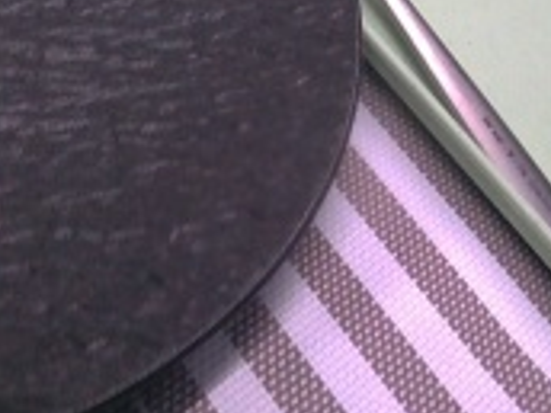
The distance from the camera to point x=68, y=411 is 12 centimeters.
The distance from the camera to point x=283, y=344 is 16 centimeters.
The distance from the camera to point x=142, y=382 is 12 centimeters.
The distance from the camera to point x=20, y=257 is 14 centimeters.
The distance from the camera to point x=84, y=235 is 14 centimeters.
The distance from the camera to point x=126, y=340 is 13 centimeters.
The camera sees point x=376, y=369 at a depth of 16 centimeters.
